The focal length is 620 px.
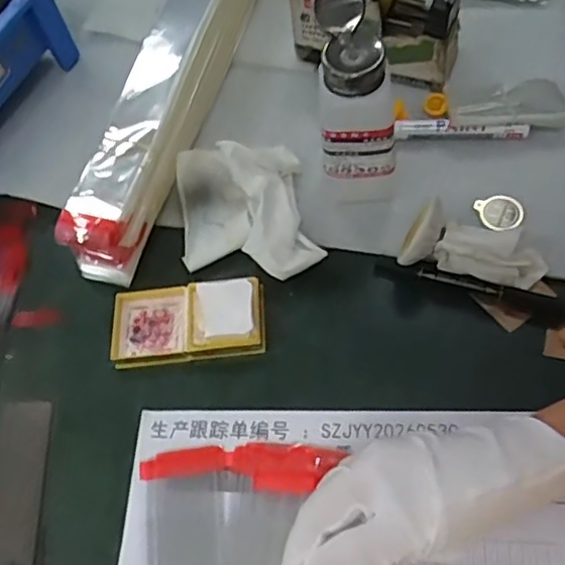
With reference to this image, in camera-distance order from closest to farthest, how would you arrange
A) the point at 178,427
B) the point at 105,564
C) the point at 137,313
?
the point at 105,564 → the point at 178,427 → the point at 137,313

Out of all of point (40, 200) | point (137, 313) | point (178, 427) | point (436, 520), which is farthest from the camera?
point (40, 200)

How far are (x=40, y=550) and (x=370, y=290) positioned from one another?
0.892 feet

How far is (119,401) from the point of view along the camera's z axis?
432mm

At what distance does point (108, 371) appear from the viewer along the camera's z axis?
1.457 ft

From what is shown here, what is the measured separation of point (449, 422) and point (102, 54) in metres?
0.445

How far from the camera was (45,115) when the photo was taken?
1.892 feet

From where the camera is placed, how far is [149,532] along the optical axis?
0.388 meters

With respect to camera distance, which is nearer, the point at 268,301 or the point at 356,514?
the point at 356,514

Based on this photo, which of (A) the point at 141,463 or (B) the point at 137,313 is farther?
(B) the point at 137,313

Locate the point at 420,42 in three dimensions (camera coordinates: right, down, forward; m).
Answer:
(0.108, -0.188, 0.486)

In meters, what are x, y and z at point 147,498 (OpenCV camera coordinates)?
(-0.085, 0.138, 0.397)

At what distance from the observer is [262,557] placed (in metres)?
0.370

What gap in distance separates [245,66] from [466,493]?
417mm

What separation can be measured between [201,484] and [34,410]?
0.424ft

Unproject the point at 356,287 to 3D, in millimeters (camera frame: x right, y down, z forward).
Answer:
(54, 3, 447)

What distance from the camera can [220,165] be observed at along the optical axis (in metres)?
0.476

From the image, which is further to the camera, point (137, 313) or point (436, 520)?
point (137, 313)

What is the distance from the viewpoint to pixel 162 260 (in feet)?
1.577

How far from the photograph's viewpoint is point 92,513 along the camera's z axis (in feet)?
1.298

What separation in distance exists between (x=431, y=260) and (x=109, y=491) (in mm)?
264

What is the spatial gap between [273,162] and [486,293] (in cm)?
18.9

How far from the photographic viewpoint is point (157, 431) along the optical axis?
41.8cm
